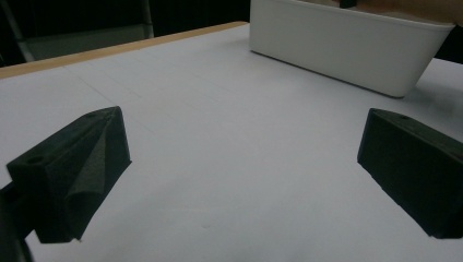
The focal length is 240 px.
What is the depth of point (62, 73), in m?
0.32
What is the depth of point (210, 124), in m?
0.25
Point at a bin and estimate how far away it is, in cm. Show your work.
Location: (348, 48)
Endpoints: (250, 23), (430, 61)
Span in the image = sqrt((430 - 250)**2 + (61 - 23)**2) = 184 px
Physical span ~ 25.6 cm
Distance = focal length * physical span / span in the image = 240 * 25.6 / 184 = 33.4 cm
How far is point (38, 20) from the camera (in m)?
1.34
